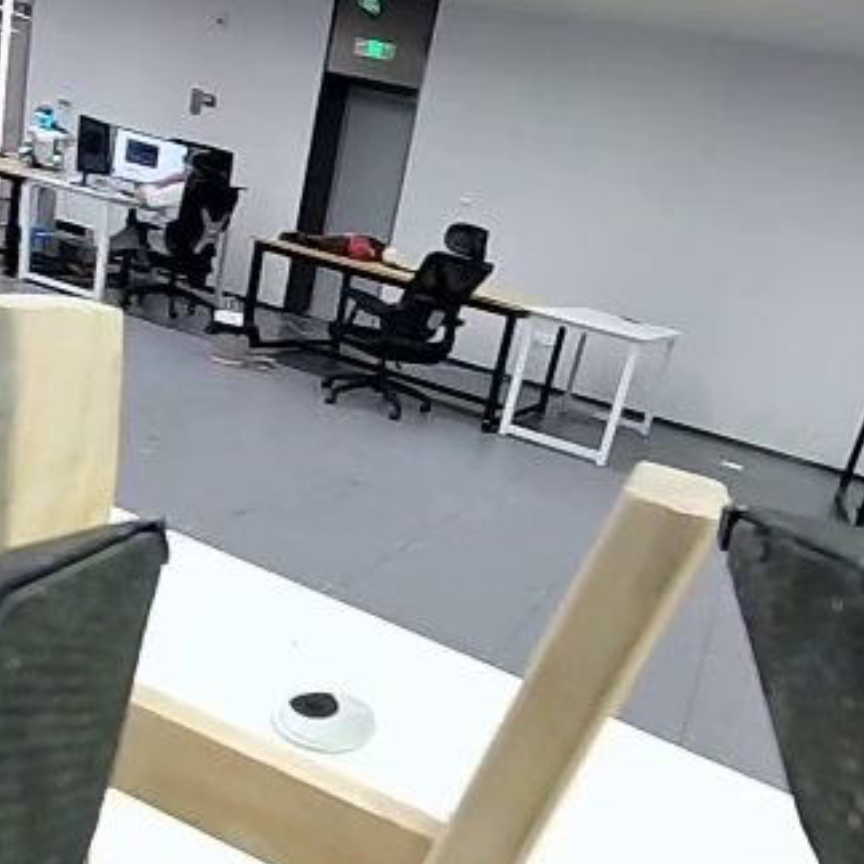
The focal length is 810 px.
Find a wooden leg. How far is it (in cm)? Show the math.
Position in the image: (627, 592)
Edges: (499, 734), (572, 773)
Apparent span = √((572 - 499)² + (773 - 734)²) = 83 px
Actual span ≈ 1.6 cm
Depth = focal length × actual span / apparent span = 810 × 1.6 / 83 = 15.6 cm
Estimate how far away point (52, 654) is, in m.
0.075
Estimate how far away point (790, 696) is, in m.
0.083
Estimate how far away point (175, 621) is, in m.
0.490
